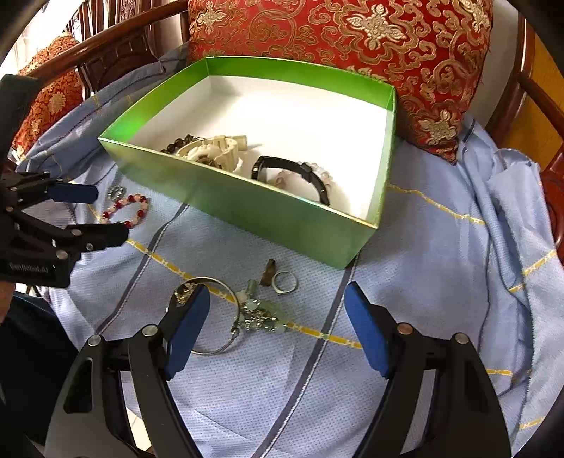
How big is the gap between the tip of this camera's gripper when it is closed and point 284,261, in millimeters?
47

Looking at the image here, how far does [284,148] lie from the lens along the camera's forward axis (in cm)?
23.1

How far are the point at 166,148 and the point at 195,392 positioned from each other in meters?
0.271

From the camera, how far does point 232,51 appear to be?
0.228 m

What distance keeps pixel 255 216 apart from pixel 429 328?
6.76 inches

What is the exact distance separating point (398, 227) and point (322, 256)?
0.284 feet

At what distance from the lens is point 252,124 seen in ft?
0.839

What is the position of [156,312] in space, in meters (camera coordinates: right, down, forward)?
(-0.102, 0.069, 0.151)

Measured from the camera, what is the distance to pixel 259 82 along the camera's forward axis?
0.848 ft

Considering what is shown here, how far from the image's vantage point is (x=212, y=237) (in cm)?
18.5

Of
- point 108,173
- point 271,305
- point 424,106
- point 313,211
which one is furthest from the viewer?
point 108,173

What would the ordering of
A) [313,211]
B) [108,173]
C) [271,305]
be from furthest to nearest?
1. [108,173]
2. [271,305]
3. [313,211]

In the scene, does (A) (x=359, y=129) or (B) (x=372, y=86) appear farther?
(A) (x=359, y=129)

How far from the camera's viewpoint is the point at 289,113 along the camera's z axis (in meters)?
0.264

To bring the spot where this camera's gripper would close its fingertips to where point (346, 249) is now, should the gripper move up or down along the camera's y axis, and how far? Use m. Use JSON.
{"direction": "up", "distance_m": 0.024}

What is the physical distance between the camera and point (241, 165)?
221 mm

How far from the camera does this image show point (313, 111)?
0.858ft

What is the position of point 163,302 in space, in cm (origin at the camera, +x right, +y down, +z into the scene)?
(-9.6, 6.0, 15.6)

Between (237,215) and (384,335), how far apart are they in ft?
0.436

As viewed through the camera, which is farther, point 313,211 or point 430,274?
point 430,274

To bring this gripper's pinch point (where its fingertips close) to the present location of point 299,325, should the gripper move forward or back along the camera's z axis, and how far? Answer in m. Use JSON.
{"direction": "forward", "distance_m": 0.020}

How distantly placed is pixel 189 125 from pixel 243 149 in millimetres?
107

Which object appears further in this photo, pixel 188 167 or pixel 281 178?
pixel 281 178

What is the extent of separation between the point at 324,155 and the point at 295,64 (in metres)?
0.130

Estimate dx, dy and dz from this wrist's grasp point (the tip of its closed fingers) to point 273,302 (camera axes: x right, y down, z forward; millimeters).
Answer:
(-5, 19, 29)

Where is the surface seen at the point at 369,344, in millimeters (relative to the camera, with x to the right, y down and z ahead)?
(38, 48, 77)

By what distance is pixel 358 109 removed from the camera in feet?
0.769
